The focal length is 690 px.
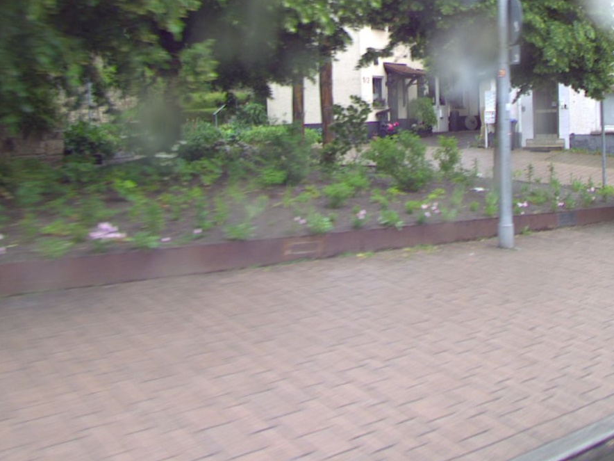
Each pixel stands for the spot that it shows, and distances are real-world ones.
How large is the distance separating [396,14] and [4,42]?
6.93 metres

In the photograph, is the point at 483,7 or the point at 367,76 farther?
the point at 367,76

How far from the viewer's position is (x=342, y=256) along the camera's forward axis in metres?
7.71

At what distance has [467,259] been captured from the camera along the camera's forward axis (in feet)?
25.7

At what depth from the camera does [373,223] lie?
8216 millimetres

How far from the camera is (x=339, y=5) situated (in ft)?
33.3

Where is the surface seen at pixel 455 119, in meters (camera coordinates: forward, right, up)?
(29.64, 6.52, 4.67)

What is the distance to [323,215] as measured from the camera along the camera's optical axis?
771 cm

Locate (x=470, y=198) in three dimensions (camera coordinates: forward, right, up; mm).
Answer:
(10407, 2496, 462)

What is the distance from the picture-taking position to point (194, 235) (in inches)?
269

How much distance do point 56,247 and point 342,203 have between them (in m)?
4.10

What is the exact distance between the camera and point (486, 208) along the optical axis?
971 cm

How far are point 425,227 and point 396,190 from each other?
7.01ft

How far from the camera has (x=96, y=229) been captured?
617cm

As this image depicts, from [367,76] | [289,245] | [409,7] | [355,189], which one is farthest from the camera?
[367,76]

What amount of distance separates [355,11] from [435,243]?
391 cm

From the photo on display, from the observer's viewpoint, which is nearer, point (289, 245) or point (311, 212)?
point (289, 245)

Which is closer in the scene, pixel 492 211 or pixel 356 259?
pixel 356 259

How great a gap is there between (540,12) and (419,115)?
16.3m

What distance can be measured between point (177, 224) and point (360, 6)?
4.72 m

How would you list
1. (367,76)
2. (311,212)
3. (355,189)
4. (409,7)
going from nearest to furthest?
(311,212) → (355,189) → (409,7) → (367,76)

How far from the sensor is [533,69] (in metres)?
11.3

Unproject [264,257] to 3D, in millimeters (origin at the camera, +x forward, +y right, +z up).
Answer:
(7237, -430, -261)
